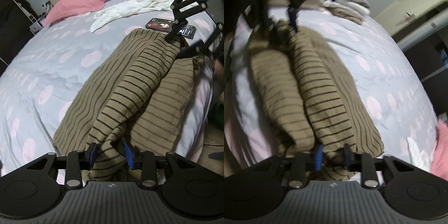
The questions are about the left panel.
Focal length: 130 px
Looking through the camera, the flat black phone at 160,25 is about 310 mm away.
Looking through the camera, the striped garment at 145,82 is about 167 mm away.
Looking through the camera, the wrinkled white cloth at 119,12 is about 419 mm away.
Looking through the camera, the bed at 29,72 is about 518 mm away.
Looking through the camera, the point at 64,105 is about 292 mm away.
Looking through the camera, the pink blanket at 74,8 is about 695 mm away.
